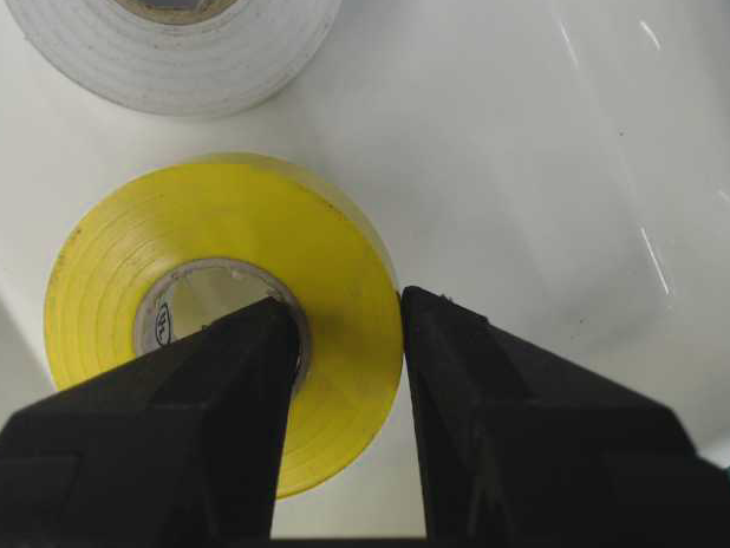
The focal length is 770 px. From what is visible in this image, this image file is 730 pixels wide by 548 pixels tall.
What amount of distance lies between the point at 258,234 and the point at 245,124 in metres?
0.067

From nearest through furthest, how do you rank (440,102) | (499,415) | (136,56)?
(499,415)
(136,56)
(440,102)

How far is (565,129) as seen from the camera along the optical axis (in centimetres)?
20.3

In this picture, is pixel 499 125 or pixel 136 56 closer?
pixel 136 56

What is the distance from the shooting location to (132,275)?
5.32 inches

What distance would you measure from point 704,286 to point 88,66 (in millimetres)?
161

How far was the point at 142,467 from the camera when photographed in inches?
3.10

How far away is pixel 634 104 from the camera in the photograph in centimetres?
19.5

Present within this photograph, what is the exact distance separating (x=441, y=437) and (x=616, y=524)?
0.049 meters

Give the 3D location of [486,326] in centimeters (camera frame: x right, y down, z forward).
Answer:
(2.0, 0.9, 12.7)

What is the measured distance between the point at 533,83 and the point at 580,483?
0.143m

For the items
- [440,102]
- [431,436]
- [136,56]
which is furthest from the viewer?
[440,102]

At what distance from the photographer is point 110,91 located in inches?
6.58

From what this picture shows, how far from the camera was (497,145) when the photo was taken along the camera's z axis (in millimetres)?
202

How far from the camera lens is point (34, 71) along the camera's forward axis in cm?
18.3

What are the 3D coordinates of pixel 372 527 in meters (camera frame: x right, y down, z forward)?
(0.002, 0.070, 0.210)

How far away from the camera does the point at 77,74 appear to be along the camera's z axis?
0.166m

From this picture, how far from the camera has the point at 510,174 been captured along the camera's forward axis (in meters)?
0.204

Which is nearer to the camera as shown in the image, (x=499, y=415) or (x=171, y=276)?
(x=499, y=415)

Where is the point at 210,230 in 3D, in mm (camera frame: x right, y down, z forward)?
(-27, -7, 133)

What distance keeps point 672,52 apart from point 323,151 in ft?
0.284

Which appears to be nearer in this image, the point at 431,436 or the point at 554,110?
the point at 431,436

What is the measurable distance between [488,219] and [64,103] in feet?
0.362
